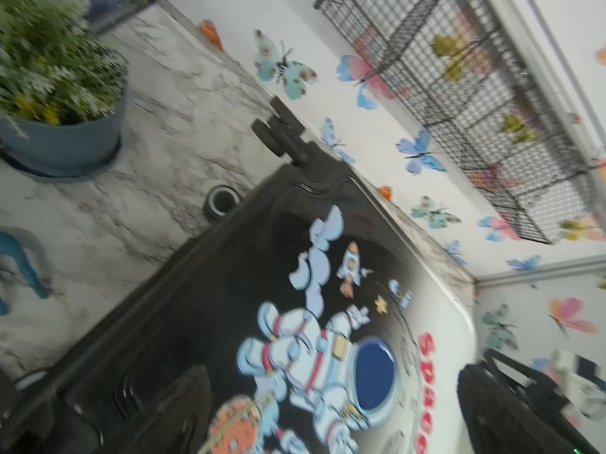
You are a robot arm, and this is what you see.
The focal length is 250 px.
**Question:** Distance between the spot at column 213, row 298 and point column 364, row 221 please
Reply in plain English.
**Answer:** Just about 0.190 m.

**Question:** 0.2 m — is point column 364, row 221 closer than that to the camera?
**Answer:** no

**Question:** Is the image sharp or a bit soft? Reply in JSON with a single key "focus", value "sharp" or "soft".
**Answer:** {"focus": "soft"}

**Question:** Give the depth of point column 342, row 19 relative to the camera. Reply in plain English.
**Answer:** It's 0.453 m away.

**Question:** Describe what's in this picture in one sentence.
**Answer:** A tilted view of a marble-look surface with a potted plant, a large black object with a cartoon astronaut design in view, and a wire mesh rack against a wall decorated with colourful butterflies.

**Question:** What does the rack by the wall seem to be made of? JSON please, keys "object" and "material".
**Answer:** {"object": "rack", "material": "metal wire mesh"}

**Question:** is the spot at column 213, row 298 behind point column 92, row 376 depth-wise
**Answer:** yes

